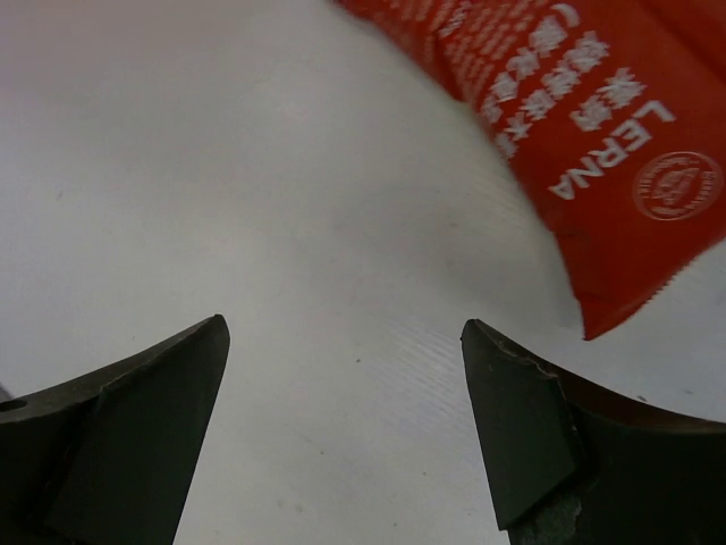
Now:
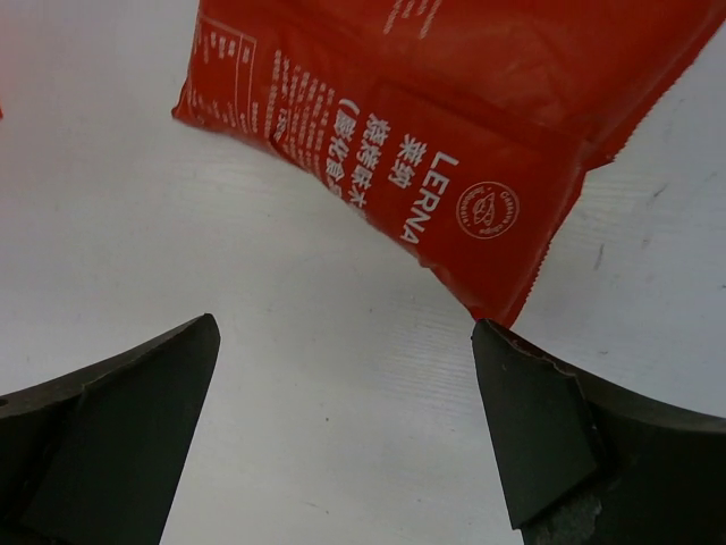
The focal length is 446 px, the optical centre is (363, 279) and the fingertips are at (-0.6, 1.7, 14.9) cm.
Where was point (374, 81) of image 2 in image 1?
out of view
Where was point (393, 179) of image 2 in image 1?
[576, 118]
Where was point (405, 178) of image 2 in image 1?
[595, 120]
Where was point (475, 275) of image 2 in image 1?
[617, 257]
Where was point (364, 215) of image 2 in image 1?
[512, 152]
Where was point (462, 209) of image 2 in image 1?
[646, 176]
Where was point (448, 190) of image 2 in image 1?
[642, 149]
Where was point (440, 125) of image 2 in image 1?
[674, 67]
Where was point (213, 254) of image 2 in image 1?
[299, 150]
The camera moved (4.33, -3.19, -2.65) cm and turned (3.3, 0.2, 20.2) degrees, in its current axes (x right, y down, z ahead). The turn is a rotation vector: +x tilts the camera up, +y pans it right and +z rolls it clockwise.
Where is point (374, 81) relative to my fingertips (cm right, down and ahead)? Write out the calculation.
Match in image 1: out of view, so can't triangulate
Depth by eye ≈ 18.3 cm
Right of the camera = (x - centre x) * depth / focal length = (374 - 363) * 18.3 / 446 = 0.5 cm
Down from the camera = (y - centre y) * depth / focal length = (81 - 279) * 18.3 / 446 = -8.1 cm
From the fingertips = (right, down, depth) - fingertips = (0.5, -8.1, 18.3) - (-0.6, 1.7, 14.9) = (1.1, -9.8, 3.4) cm
Would the fingertips close on that exact spot? no
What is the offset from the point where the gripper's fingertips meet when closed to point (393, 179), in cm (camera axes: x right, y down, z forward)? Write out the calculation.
Match in image 1: (576, 118)
Lens distortion: small
Without the rotation = (576, 118) rotated by (-3.3, -0.2, -20.2) degrees = (507, 85)
Shift in x = 507 - 393 = 114 px
Pixels from centre = 507 - 363 = 144 px
Depth = (focal length * move right - pixels from centre * move ahead) / shift = (446 * 4.33 - 144 * (-2.65)) / 114 = (1931.18 - (-381.6)) / 114 = 2312.78 / 114 = 20.3 cm
Right of the camera = (x - centre x) * depth / focal length = (393 - 363) * 20.3 / 446 = 1.4 cm
Down from the camera = (y - centre y) * depth / focal length = (179 - 279) * 20.3 / 446 = -4.6 cm
From the fingertips = (right, down, depth) - fingertips = (1.4, -4.6, 20.3) - (-0.6, 1.7, 14.9) = (2.0, -6.3, 5.4) cm
Would the fingertips close on that exact spot? no
